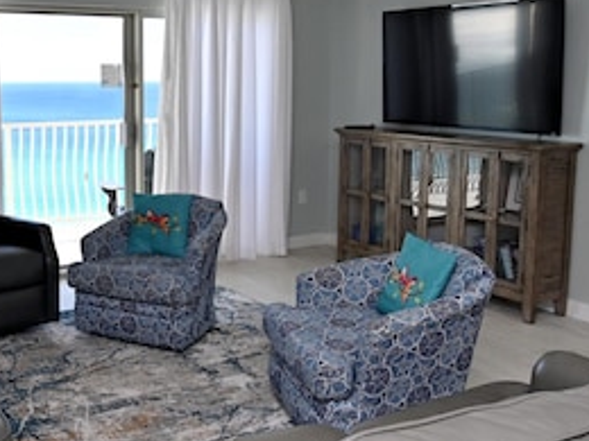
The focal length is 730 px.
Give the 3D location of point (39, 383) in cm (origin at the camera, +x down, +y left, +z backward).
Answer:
(76, 120, -336)

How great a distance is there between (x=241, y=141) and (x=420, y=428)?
474cm

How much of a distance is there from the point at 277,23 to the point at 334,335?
3.44 meters

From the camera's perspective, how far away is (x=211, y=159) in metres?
5.63

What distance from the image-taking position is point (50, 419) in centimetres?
304

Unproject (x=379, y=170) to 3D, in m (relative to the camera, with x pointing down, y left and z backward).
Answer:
(-0.38, -0.59, -5.48)

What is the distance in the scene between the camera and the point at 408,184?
5242 mm

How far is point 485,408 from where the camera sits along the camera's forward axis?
1.24 meters

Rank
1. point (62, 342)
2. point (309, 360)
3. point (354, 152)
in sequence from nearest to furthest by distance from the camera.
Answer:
point (309, 360), point (62, 342), point (354, 152)

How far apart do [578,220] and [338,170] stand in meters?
1.88

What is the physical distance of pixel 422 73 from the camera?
210 inches

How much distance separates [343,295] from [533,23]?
2.32m

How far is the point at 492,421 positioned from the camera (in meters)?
1.19

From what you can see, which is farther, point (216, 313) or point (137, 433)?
point (216, 313)

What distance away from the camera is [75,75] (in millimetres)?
5213

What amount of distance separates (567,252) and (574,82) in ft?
3.37

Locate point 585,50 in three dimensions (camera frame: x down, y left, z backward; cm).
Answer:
(-102, -169, -456)

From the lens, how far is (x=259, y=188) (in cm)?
591

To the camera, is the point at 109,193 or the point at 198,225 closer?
the point at 198,225

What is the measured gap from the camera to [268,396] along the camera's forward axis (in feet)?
11.2

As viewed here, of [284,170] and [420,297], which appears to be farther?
[284,170]

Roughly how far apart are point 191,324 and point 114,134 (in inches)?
86.0

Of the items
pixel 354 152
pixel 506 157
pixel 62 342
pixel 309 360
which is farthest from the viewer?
pixel 354 152
